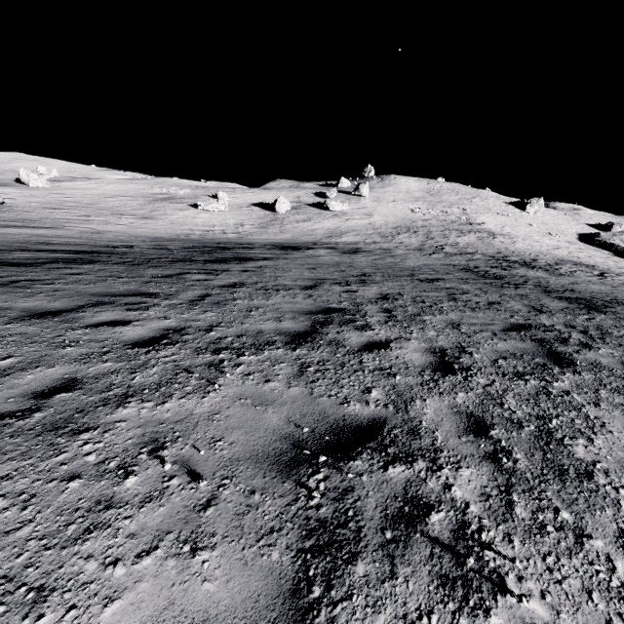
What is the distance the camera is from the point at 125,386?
320 cm

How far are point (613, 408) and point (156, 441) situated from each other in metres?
4.88

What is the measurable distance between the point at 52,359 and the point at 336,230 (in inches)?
1364

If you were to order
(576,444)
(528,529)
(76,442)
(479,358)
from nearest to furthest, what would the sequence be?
(528,529) → (76,442) → (576,444) → (479,358)

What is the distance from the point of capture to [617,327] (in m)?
7.30

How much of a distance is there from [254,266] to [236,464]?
10.5 meters

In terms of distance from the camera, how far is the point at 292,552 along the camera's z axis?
69.8 inches

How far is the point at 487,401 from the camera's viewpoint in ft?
11.6

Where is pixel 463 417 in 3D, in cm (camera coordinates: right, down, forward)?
(155, 108, 318)

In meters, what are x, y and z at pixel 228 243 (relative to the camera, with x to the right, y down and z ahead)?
(-6.27, -5.17, 23.48)

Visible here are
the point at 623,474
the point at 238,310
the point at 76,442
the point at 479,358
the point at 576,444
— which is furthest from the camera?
the point at 238,310

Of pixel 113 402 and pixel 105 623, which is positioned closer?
pixel 105 623

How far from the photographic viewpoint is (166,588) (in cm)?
156

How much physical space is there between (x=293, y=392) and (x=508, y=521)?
2.05 metres

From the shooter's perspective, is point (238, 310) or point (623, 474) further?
point (238, 310)

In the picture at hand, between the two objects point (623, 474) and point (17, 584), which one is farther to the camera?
point (623, 474)

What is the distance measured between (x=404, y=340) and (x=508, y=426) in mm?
2278

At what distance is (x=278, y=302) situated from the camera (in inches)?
276

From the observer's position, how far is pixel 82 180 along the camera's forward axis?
156 ft

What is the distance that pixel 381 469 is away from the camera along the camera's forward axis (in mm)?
2412

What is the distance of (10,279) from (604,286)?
21605 millimetres

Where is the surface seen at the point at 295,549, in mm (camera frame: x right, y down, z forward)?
(-92, 1362, 1790)

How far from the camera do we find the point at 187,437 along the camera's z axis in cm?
256
